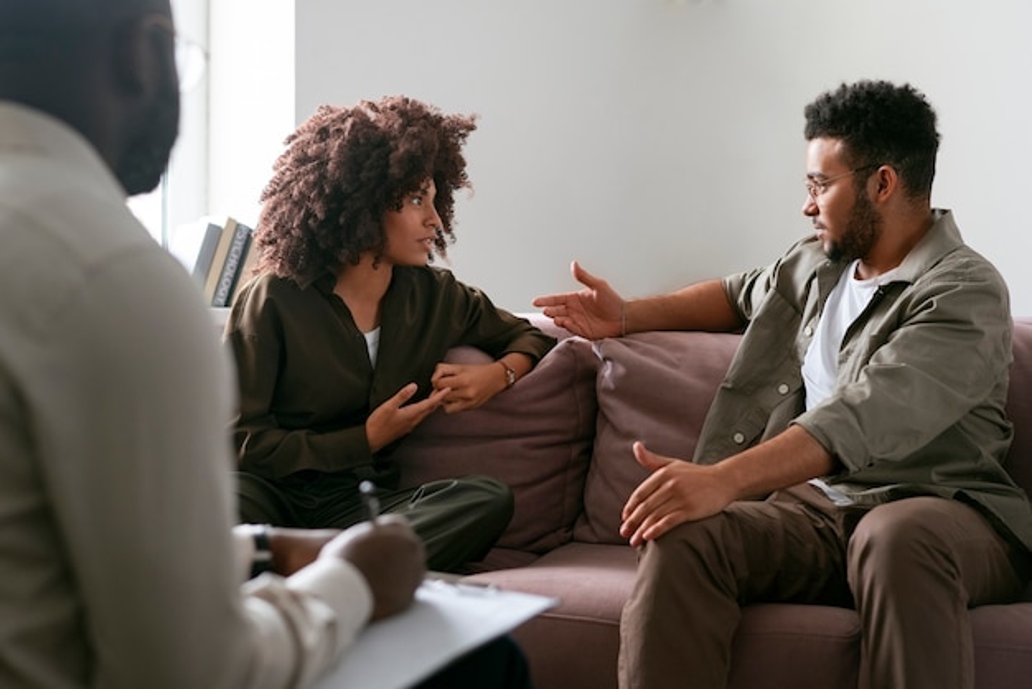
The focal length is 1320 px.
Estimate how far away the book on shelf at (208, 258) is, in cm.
321.3
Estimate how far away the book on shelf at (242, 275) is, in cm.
325.0
